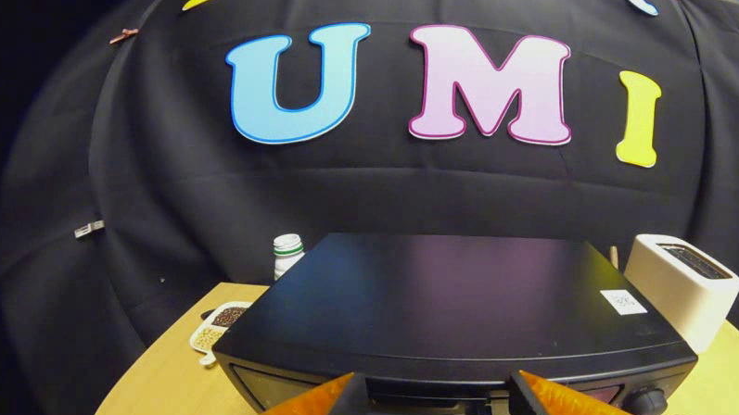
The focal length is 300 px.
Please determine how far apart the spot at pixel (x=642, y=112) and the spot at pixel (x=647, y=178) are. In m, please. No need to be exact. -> Best guess: 0.22 m.
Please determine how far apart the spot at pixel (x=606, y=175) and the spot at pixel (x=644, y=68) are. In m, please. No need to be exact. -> Best guess: 0.42 m.
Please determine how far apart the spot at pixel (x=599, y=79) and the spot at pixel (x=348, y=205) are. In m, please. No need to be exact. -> Best guess: 0.72 m.
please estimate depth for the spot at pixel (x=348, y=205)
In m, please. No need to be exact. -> Depth: 0.70 m.
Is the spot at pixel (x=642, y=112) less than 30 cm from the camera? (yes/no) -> No
